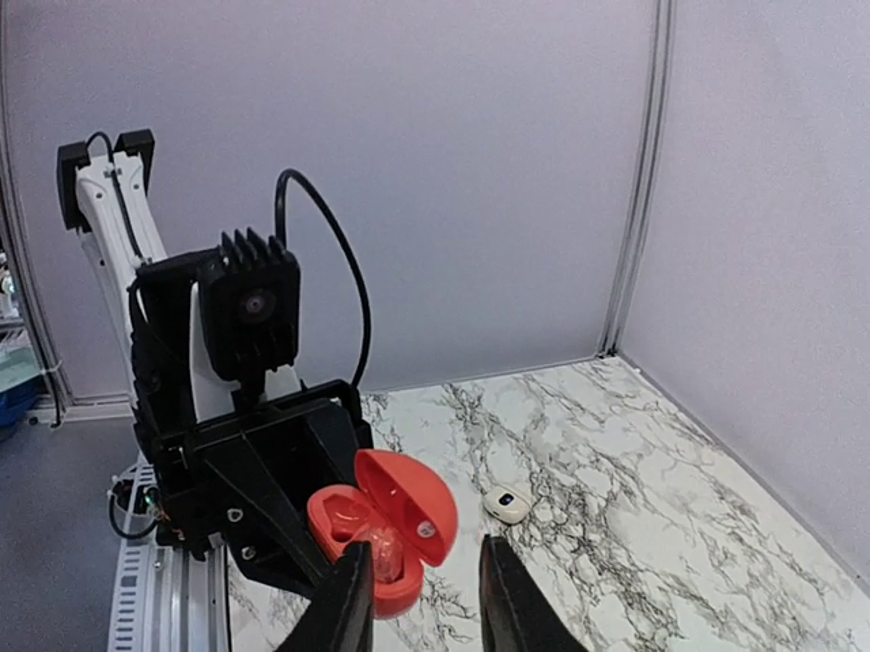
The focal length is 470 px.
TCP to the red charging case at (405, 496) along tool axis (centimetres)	3.7
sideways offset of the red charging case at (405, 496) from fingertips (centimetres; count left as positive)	0.6
